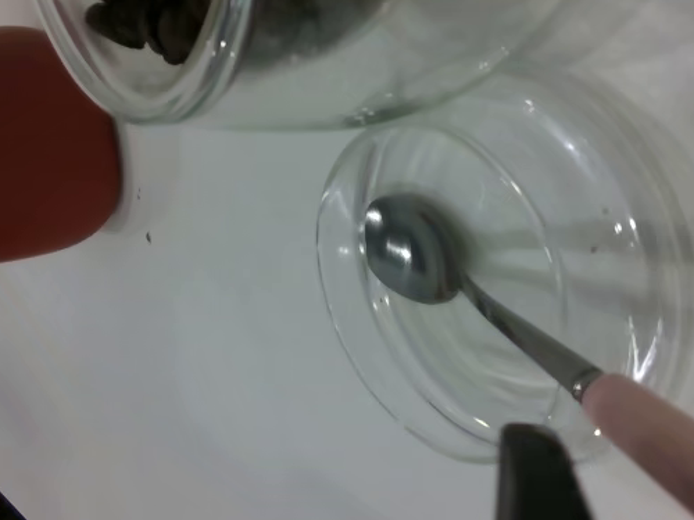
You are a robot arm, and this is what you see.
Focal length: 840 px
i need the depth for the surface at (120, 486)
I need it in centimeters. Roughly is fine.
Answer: The depth is 48 cm.
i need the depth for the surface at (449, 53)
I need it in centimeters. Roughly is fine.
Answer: The depth is 19 cm.
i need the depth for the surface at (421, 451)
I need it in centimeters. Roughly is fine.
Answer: The depth is 24 cm.
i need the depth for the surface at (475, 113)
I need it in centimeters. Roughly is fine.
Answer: The depth is 19 cm.
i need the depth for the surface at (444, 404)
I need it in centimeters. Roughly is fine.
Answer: The depth is 23 cm.
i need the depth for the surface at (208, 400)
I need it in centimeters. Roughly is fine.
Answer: The depth is 35 cm.
